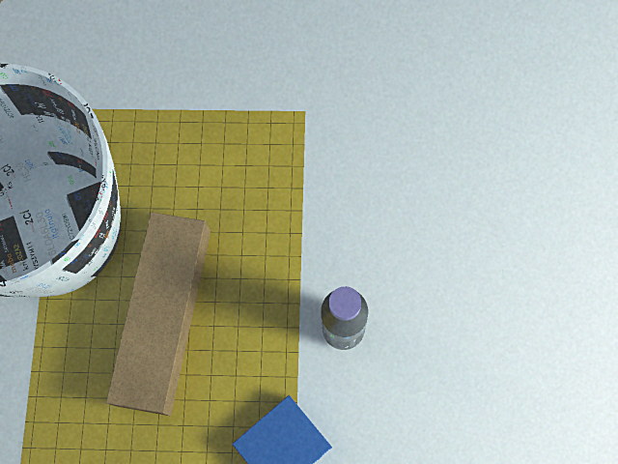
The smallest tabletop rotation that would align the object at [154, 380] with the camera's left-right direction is 80°.
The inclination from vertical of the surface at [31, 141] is 12°.
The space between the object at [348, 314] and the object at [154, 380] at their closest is 14.4 cm.
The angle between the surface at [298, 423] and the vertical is 90°.
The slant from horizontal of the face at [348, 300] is 0°.
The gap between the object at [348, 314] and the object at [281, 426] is 7.0 cm.
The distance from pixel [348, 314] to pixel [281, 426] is 16.9 cm.
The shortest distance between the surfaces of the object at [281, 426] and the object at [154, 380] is 7.5 cm.
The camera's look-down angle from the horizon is 74°.
